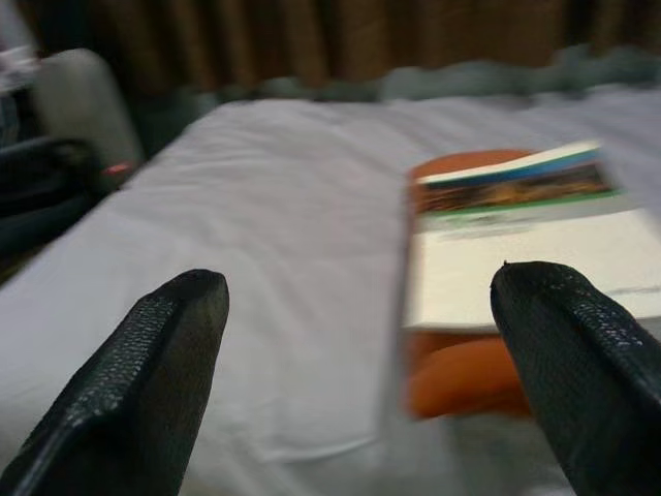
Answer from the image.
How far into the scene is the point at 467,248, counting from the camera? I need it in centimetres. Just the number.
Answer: 40.2
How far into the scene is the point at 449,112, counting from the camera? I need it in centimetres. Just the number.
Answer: 99.6
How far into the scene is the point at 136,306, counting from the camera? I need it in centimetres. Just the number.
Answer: 7.7
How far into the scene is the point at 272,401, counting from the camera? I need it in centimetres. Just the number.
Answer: 43.1
